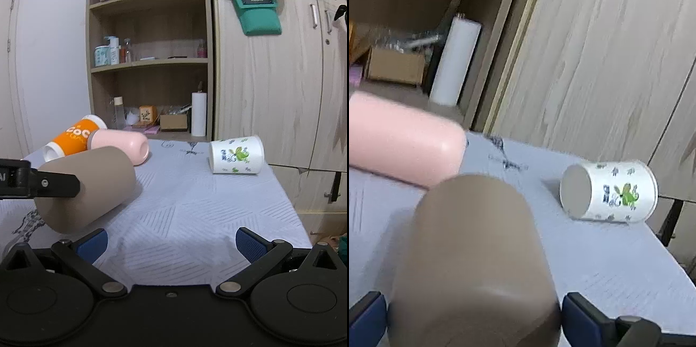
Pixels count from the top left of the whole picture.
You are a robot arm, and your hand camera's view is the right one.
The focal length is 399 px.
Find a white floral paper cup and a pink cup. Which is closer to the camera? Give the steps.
White floral paper cup: at (612, 192), depth ≈ 36.8 cm
Pink cup: at (397, 144), depth ≈ 32.1 cm
Compare the depths: 32.1 < 36.8
Answer: pink cup
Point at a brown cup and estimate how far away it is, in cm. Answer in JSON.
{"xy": [474, 283], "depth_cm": 12.7}
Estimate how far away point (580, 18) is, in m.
0.64
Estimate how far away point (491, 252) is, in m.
0.14
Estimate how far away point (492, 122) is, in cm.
73.7
